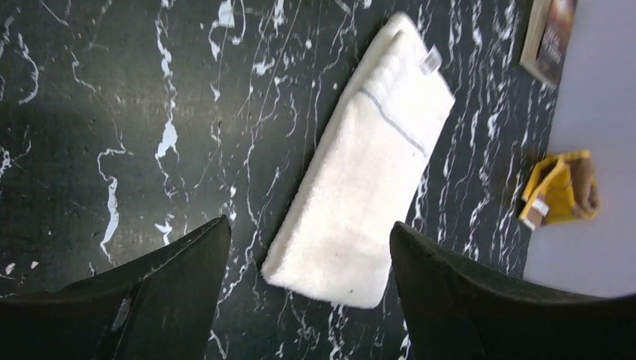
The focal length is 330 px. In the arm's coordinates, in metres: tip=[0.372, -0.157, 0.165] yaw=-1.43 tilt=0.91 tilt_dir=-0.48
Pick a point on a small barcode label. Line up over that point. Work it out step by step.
Small barcode label: at (431, 61)
Going straight down, the gripper lands at: (203, 180)
Gap right in the image ≈ 0.268 m
Gap up in the image ≈ 0.118 m
Image right, in the arm's axes = (cos(yaw), sin(yaw)) = (cos(-1.43), sin(-1.43)) = (0.140, -0.990)
Image up, in the arm's axes = (-sin(yaw), cos(yaw)) = (0.990, 0.140)
Move = gap right * image right + gap up * image up = 0.268 * (0.140, -0.990) + 0.118 * (0.990, 0.140) = (0.154, -0.249) m
Target = tip + move = (0.372, -0.157) + (0.154, -0.249) = (0.526, -0.406) m
Distance to move = sqrt(0.154^2 + (-0.249)^2) = 0.293 m
Lined up already (within 0.02 m)? 0.293 >= 0.02, so no
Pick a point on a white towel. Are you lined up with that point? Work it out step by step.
White towel: at (328, 262)
Going straight down, the gripper lands at: (203, 180)
Gap right in the image ≈ 0.117 m
Gap up in the image ≈ -0.097 m
Image right, in the arm's axes = (cos(yaw), sin(yaw)) = (cos(-1.43), sin(-1.43)) = (0.140, -0.990)
Image up, in the arm's axes = (-sin(yaw), cos(yaw)) = (0.990, 0.140)
Move = gap right * image right + gap up * image up = 0.117 * (0.140, -0.990) + (-0.097) * (0.990, 0.140) = (-0.080, -0.129) m
Target = tip + move = (0.372, -0.157) + (-0.080, -0.129) = (0.292, -0.286) m
Distance to move = sqrt((-0.080)^2 + (-0.129)^2) = 0.152 m
Lined up (within 0.02 m)? 0.152 >= 0.02, so no
